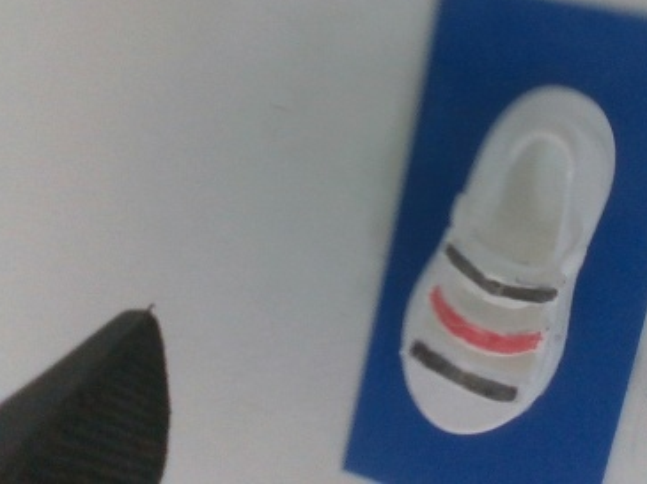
- Is the dark strip at [500, 389] within 4 cm of the gripper's line of approach?
- nope
- How far forward must the end effector still travel before its fingertips draw even with the dark strip at [500, 389], in centimeters? Reply in plain English.
- 12.6 cm more.
